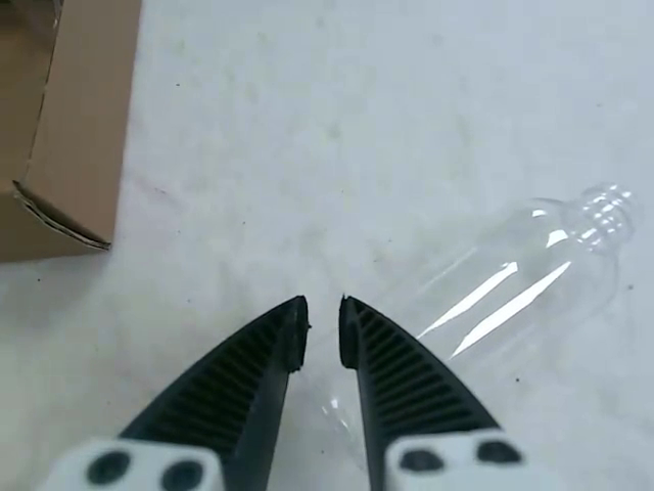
Relative to the camera, the surface at (549, 273) sits at a depth of 6.6 inches.
Between the surface at (236, 414) and the surface at (191, 132), the greater distance from the camera belongs to the surface at (191, 132).
Between the surface at (265, 33) and the surface at (29, 285), the one closer to the camera is the surface at (29, 285).
The surface at (505, 263) sits 6.7 inches from the camera.
Between the surface at (265, 33) and the surface at (236, 414), the distance is 7.3 inches.
The surface at (223, 163) has a depth from the camera of 7.6 inches.
